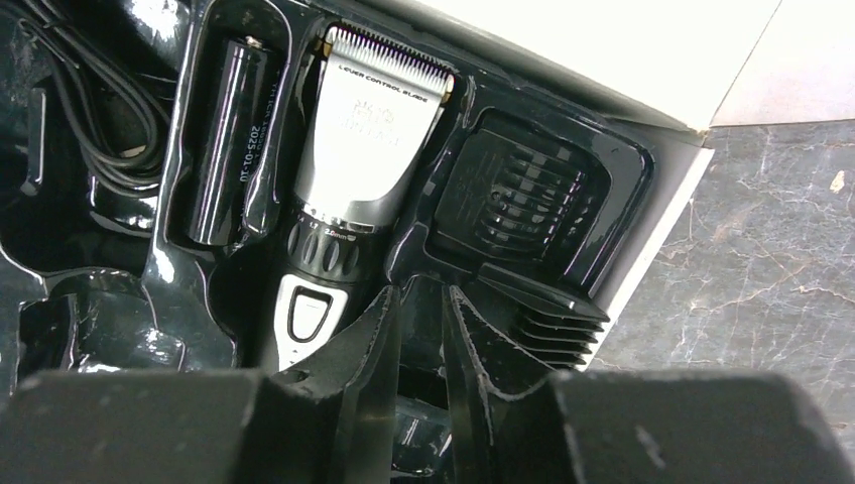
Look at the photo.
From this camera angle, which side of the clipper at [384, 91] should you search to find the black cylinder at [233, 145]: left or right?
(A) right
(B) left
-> B
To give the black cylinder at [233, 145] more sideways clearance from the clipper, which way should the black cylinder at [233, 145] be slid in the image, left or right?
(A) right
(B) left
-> B
